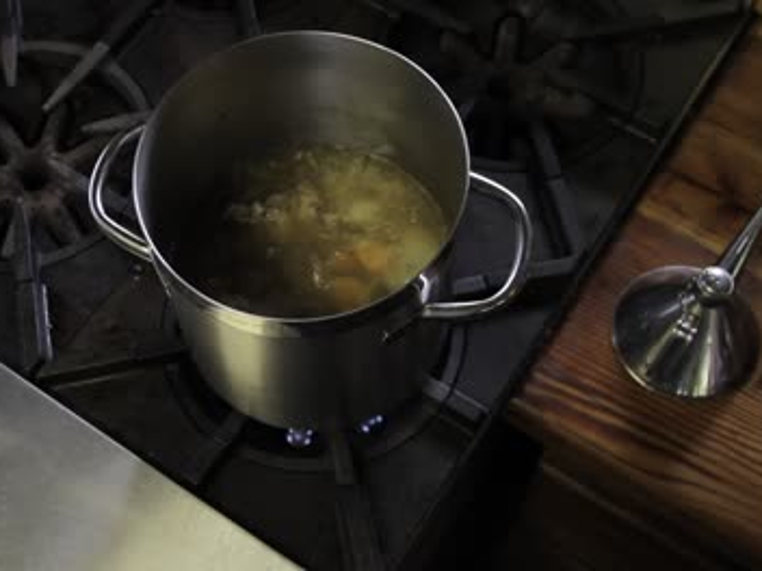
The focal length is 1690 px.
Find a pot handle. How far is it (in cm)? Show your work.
Pixel: (514, 271)
Opposite edges: (466, 319), (518, 200)
Span in pixels = sqrt((518 - 466)**2 + (319 - 200)**2) = 130 px
Real span ~ 8.9 cm
Depth = focal length * real span / span in pixels = 1690 * 8.9 / 130 = 115.7 cm
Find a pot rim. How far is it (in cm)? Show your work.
Pixel: (314, 321)
Opposite edges: (137, 161), (440, 264)
Span in pixels = sqrt((440 - 137)**2 + (264 - 161)**2) = 320 px
Real span ~ 21.3 cm
Depth = focal length * real span / span in pixels = 1690 * 21.3 / 320 = 112.5 cm
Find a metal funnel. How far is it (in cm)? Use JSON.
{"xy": [691, 323], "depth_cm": 116.5}
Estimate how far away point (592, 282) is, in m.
1.219
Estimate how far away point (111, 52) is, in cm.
139.9
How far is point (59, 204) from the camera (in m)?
1.344
